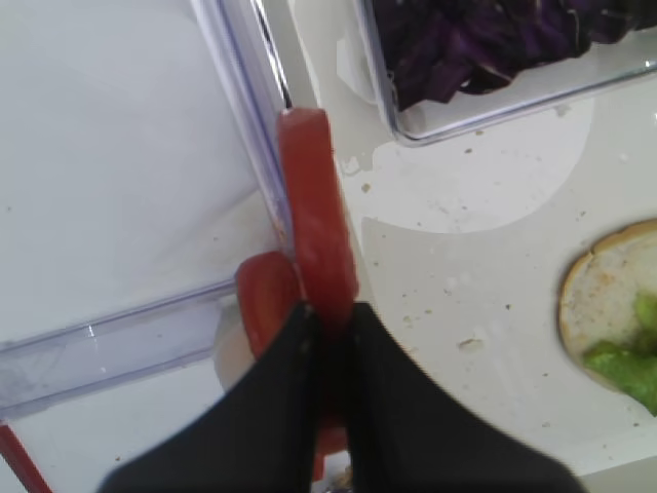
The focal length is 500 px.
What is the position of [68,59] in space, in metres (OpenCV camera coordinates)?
(-0.096, -0.060, 0.186)

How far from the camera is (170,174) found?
20.4 cm

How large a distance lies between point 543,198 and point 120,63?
0.581ft

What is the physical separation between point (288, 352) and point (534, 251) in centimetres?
16.4

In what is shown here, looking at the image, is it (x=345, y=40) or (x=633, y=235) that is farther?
(x=633, y=235)

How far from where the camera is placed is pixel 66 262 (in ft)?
0.706

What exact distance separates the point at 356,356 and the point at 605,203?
0.563 feet

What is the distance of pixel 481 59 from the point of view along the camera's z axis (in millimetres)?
165

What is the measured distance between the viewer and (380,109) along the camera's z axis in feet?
0.618

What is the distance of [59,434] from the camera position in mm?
248

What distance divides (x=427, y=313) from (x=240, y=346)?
0.312ft

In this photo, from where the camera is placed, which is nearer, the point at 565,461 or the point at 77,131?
the point at 77,131

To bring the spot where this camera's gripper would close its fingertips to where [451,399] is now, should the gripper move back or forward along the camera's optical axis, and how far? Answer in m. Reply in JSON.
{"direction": "back", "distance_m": 0.045}

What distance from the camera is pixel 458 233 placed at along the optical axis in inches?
8.59

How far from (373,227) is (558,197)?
3.13 inches

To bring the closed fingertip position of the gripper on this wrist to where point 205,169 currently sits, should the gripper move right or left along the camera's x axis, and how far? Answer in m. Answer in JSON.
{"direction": "left", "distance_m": 0.051}

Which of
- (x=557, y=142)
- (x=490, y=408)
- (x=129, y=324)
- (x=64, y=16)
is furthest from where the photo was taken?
(x=490, y=408)

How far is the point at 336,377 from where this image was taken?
0.353 feet

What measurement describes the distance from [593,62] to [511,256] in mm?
84

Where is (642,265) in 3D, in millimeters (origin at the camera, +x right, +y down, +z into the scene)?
(132, 18, 214)

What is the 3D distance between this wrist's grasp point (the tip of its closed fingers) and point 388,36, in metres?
0.096

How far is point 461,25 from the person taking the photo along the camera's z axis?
16.3 centimetres

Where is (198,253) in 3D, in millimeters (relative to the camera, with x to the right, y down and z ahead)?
(-57, 13, 217)

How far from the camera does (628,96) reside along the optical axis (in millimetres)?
200

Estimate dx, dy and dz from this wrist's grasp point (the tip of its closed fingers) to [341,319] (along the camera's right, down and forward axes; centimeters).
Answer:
(0.1, -0.7, -1.5)

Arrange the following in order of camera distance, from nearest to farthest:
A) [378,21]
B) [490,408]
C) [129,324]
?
[378,21], [129,324], [490,408]

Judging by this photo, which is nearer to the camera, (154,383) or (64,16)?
(64,16)
